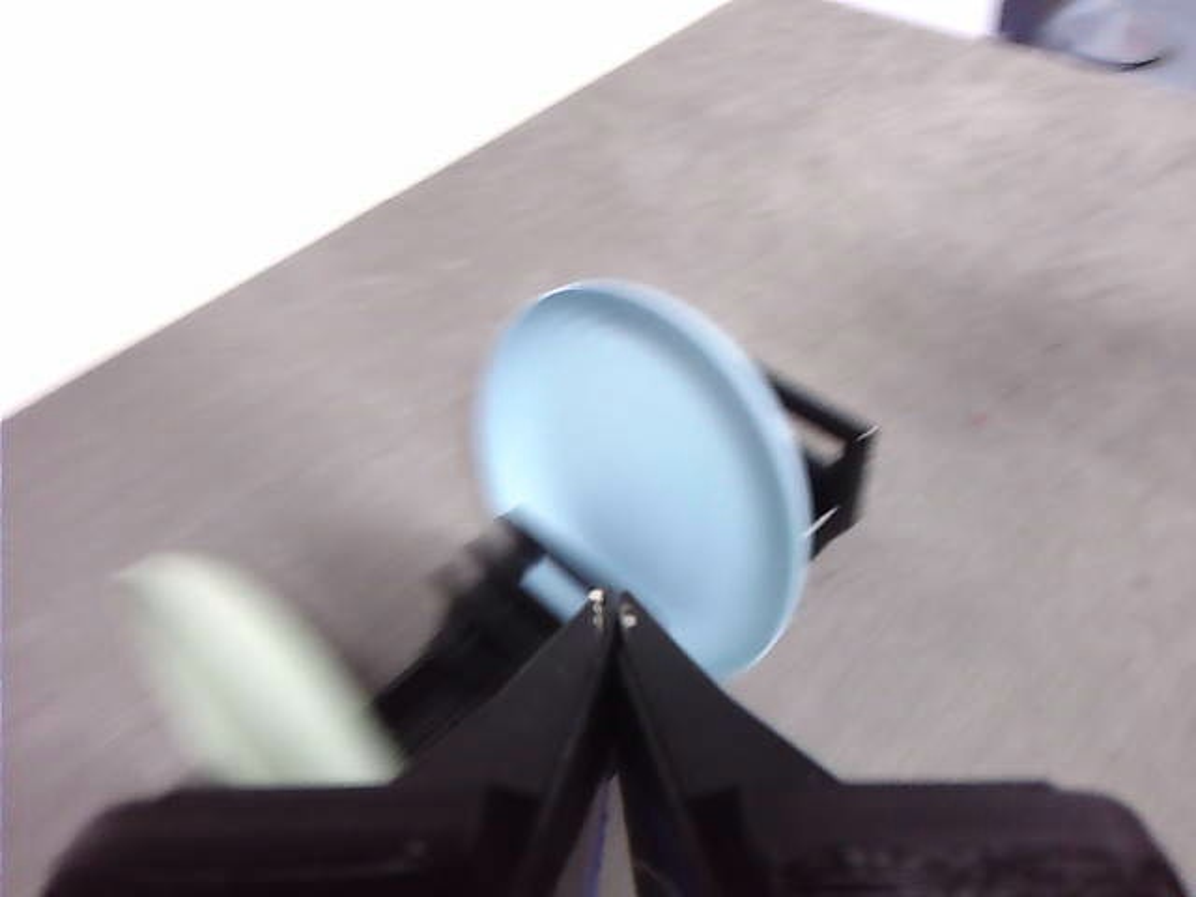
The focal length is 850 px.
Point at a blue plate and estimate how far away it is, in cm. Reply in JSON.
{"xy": [638, 447], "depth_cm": 43.7}
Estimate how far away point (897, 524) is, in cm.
50.4
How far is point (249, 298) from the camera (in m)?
0.710
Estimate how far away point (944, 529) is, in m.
0.499
